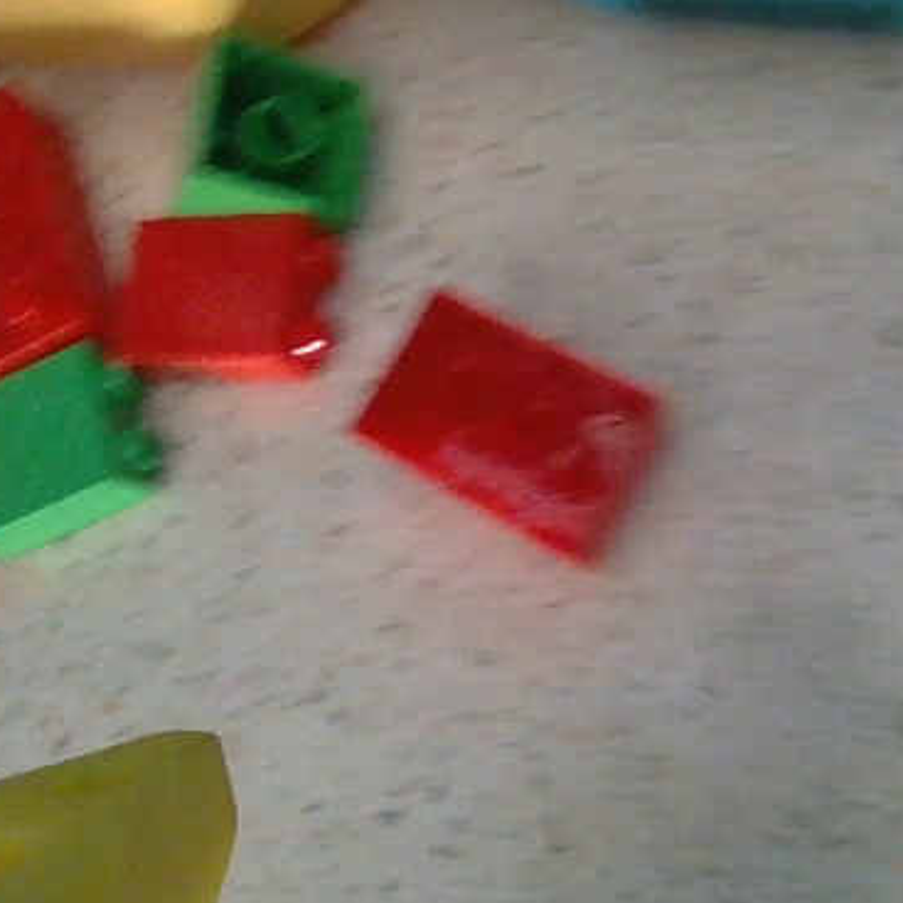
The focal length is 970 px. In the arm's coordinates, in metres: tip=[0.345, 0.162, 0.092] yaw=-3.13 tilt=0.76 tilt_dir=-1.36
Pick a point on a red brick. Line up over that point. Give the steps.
Red brick: pixel (508, 424)
Where the gripper would land: (678, 741)
Error right in the picture ~ -0.025 m
Error up in the picture ~ 0.053 m
Picture right, in the arm's axes = (cos(yaw), sin(yaw)) = (cos(-3.13), sin(-3.13)) = (-1.000, -0.012)
Picture up, in the arm's axes = (-sin(yaw), cos(yaw)) = (0.012, -1.000)
Move = error right * picture right + error up * picture up = -0.025 * (-1.000, -0.012) + 0.053 * (0.012, -1.000) = (0.026, -0.053) m
Goal = tip + move = (0.345, 0.162) + (0.026, -0.053) = (0.371, 0.109) m
Distance to move = sqrt(0.026**2 + (-0.053)**2) = 0.059 m
Lined up before moving (within 0.02 m)? 0.059 >= 0.02, so no
